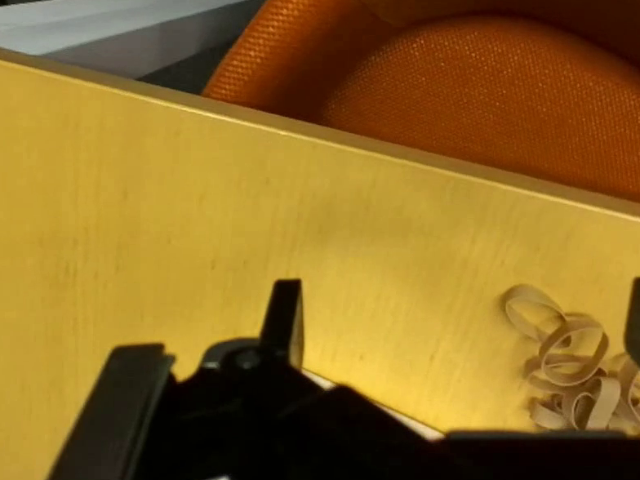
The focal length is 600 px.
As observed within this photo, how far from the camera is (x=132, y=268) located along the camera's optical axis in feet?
1.449

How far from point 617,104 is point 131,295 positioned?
1.703 feet

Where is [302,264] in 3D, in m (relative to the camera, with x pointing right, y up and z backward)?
(-0.011, -0.016, -0.409)

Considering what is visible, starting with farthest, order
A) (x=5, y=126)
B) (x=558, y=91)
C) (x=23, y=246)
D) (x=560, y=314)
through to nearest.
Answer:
(x=558, y=91), (x=23, y=246), (x=5, y=126), (x=560, y=314)

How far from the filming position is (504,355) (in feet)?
1.327

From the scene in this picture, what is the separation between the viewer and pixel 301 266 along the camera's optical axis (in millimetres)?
410

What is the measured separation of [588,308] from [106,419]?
0.346 m

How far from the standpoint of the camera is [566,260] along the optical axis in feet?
1.203

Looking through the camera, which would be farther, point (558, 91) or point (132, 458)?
point (558, 91)

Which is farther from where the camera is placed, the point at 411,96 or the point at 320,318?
the point at 411,96

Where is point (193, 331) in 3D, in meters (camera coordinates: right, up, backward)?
(-0.094, -0.068, -0.454)

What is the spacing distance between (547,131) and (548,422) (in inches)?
13.76

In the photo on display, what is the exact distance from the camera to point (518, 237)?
367 millimetres

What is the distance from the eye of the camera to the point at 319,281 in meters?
0.412

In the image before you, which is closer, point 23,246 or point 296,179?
point 296,179

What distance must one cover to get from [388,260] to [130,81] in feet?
0.680

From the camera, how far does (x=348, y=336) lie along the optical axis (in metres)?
0.426

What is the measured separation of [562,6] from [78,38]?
0.428 meters

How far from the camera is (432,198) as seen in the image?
369mm

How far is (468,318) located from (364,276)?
7.6 cm

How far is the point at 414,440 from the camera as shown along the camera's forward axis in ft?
0.281

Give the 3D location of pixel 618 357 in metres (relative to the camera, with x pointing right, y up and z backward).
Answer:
(0.198, -0.078, -0.386)

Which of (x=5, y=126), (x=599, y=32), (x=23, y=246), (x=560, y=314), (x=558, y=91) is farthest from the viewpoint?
(x=558, y=91)
